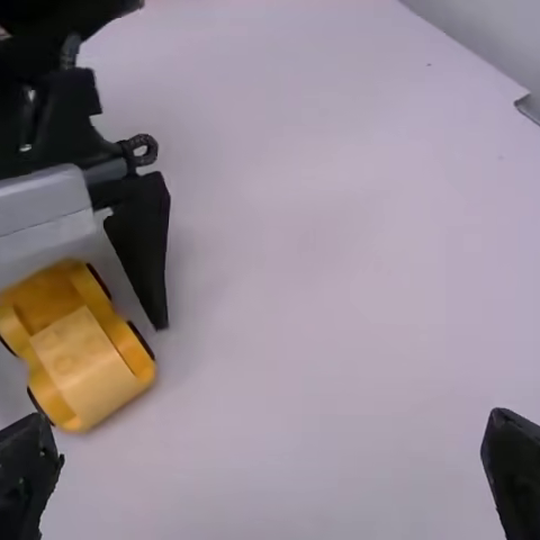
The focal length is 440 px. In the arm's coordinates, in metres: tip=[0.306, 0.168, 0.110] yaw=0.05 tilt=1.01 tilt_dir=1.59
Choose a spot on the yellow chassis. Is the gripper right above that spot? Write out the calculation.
Yellow chassis: pixel (35, 303)
Where the gripper would land: (254, 499)
Gap right in the image ≈ -0.121 m
Gap up in the image ≈ 0.091 m
Image right, in the arm's axes = (cos(yaw), sin(yaw)) = (cos(0.05), sin(0.05)) = (0.999, 0.050)
Image up, in the arm's axes = (-sin(yaw), cos(yaw)) = (-0.050, 0.999)
Move = gap right * image right + gap up * image up = -0.121 * (0.999, 0.050) + 0.091 * (-0.050, 0.999) = (-0.125, 0.085) m
New position = tip + move = (0.306, 0.168) + (-0.125, 0.085) = (0.181, 0.253) m
Distance to move = sqrt((-0.125)^2 + 0.085^2) = 0.151 m
Lined up (within 0.02 m)? 0.151 >= 0.02, so no
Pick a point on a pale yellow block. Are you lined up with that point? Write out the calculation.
Pale yellow block: pixel (91, 366)
Where the gripper would land: (254, 499)
Gap right in the image ≈ -0.079 m
Gap up in the image ≈ 0.053 m
Image right, in the arm's axes = (cos(yaw), sin(yaw)) = (cos(0.05), sin(0.05)) = (0.999, 0.050)
Image up, in the arm's axes = (-sin(yaw), cos(yaw)) = (-0.050, 0.999)
Move = gap right * image right + gap up * image up = -0.079 * (0.999, 0.050) + 0.053 * (-0.050, 0.999) = (-0.082, 0.049) m
New position = tip + move = (0.306, 0.168) + (-0.082, 0.049) = (0.224, 0.217) m
Distance to move = sqrt((-0.082)^2 + 0.049^2) = 0.096 m
Lined up (within 0.02 m)? 0.096 >= 0.02, so no
